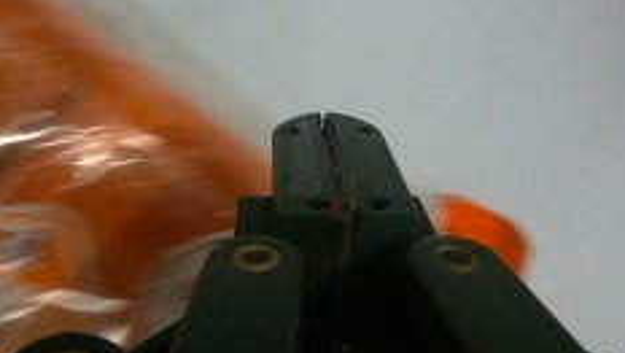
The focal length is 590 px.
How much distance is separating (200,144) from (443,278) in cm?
6.7

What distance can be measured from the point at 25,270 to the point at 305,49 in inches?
3.82

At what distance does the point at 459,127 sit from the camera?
0.17 meters

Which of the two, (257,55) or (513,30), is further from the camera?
(513,30)

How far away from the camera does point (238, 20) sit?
0.16 metres

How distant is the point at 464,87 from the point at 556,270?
0.06 m

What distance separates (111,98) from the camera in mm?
120

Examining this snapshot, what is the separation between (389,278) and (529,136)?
118 millimetres

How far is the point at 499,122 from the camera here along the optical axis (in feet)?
0.59

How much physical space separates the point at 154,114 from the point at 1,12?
41mm

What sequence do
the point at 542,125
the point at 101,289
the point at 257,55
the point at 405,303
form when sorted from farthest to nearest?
the point at 542,125 > the point at 257,55 > the point at 101,289 > the point at 405,303

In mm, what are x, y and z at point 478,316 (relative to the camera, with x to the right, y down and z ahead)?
(17, 14, 63)

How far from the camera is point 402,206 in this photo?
79 millimetres

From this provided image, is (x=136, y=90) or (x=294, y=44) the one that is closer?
(x=136, y=90)

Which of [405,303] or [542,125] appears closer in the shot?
[405,303]

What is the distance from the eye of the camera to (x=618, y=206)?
0.18 metres

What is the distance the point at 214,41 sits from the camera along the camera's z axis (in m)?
0.16

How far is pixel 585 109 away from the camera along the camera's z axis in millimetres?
191

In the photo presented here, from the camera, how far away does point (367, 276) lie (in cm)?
7.9

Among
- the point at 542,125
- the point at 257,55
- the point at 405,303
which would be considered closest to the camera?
the point at 405,303

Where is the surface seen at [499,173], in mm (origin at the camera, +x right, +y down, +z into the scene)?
(53, -1, 172)

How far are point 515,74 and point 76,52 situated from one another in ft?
0.43

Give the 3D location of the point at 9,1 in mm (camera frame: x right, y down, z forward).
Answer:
(-67, -39, 122)
